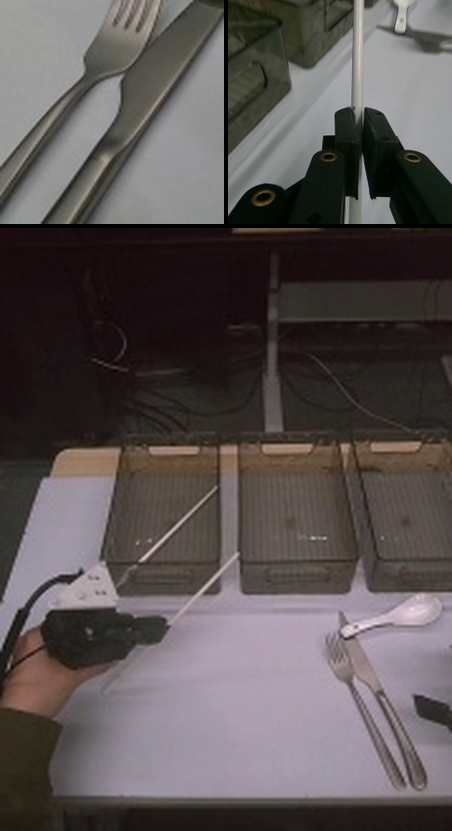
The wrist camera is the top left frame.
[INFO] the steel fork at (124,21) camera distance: 8.0 in
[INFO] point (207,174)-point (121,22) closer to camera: Point (207,174)
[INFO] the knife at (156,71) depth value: 7.1 in
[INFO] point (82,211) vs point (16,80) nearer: Point (82,211)
